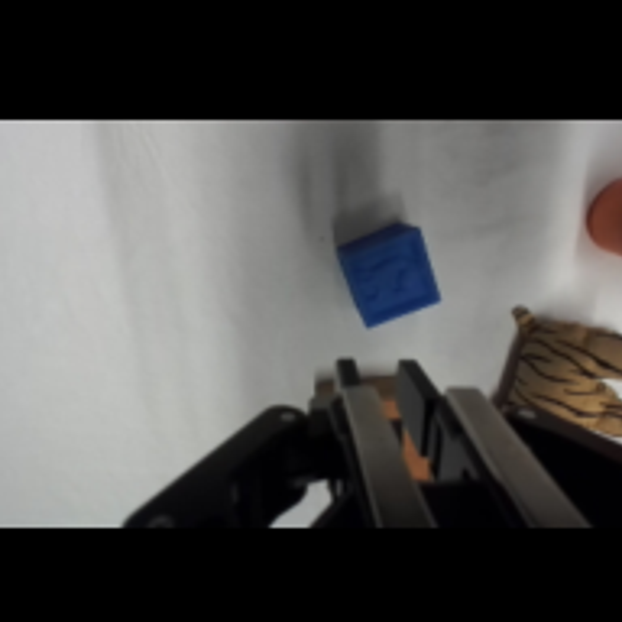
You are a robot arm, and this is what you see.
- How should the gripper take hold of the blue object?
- Grip it gently by opposite sides.
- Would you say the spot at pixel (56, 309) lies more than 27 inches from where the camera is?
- no
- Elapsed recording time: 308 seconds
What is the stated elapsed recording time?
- The stated elapsed recording time is 308 seconds.
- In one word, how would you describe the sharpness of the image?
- Blurry
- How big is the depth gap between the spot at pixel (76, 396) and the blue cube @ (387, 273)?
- about 2.9 inches
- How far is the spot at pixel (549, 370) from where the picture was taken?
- about 11.6 inches
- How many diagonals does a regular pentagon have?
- A regular pentagon has five diagonals.
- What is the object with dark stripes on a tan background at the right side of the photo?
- It appears to be a tan item with a dark, tiger-like stripe pattern, only partly in view.
